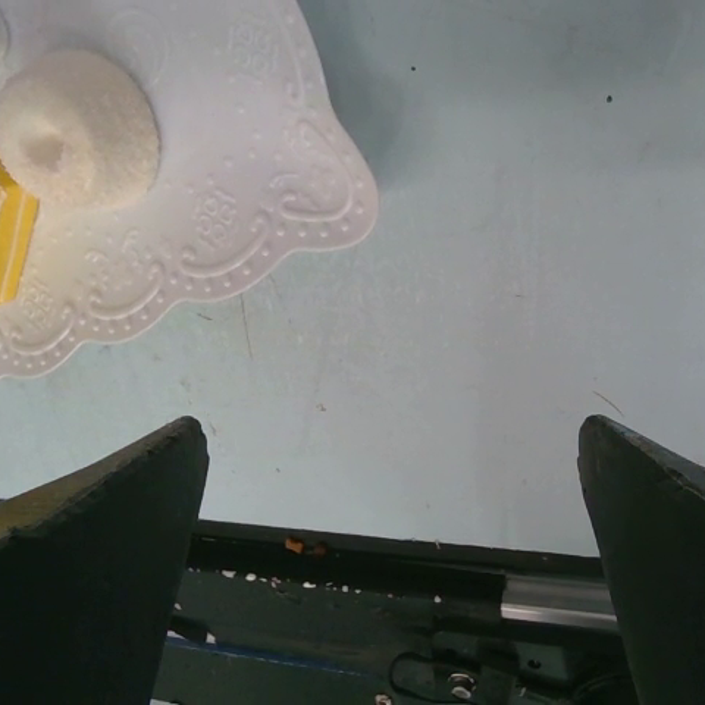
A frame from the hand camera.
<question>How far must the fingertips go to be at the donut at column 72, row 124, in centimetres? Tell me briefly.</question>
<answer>The donut at column 72, row 124 is 15.6 centimetres away.</answer>
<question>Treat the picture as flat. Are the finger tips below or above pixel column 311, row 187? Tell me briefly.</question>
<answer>In the picture, the finger tips are below pixel column 311, row 187.</answer>
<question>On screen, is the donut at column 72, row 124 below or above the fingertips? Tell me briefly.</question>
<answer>The donut at column 72, row 124 appears above the fingertips in the camera image.</answer>
